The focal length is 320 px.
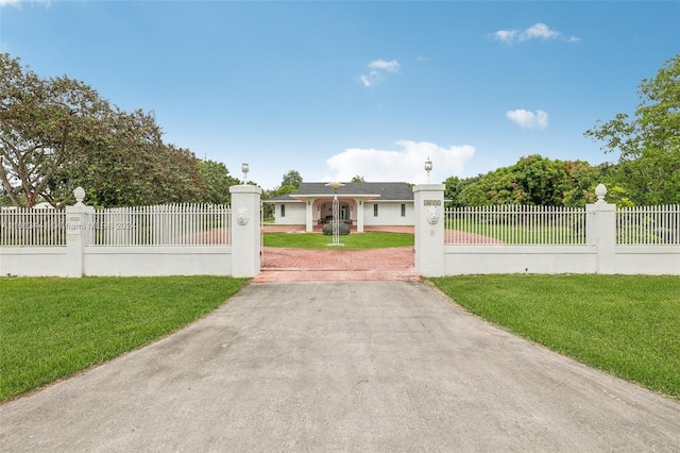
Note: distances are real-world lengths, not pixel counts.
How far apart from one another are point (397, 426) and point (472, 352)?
2.11m

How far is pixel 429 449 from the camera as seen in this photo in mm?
2373

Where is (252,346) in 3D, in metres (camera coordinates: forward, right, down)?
(4.54, -1.25, 1.71)

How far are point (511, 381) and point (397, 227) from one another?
26287 millimetres

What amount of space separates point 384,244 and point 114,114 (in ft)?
50.2

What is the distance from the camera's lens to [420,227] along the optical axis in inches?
363

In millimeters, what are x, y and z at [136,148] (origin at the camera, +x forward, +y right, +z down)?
(15281, -9790, -3758)

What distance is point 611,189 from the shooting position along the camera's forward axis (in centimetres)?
1446

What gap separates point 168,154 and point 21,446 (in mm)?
19827

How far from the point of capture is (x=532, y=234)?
30.3 ft

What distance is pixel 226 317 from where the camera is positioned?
19.4 feet

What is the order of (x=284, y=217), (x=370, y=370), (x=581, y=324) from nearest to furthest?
(x=370, y=370)
(x=581, y=324)
(x=284, y=217)

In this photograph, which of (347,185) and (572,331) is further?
(347,185)

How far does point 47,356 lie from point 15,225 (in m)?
8.15

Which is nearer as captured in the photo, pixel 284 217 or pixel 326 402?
pixel 326 402

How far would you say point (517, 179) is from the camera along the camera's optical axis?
33.6 m

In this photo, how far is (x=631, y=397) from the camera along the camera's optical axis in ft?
10.3

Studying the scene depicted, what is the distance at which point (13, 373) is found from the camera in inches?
140

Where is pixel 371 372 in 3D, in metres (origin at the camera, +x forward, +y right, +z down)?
(3.67, 0.36, 1.69)

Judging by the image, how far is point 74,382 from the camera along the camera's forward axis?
3473mm

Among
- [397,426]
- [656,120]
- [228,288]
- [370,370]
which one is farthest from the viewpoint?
[656,120]

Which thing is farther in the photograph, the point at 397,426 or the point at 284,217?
the point at 284,217

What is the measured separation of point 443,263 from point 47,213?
11729 mm
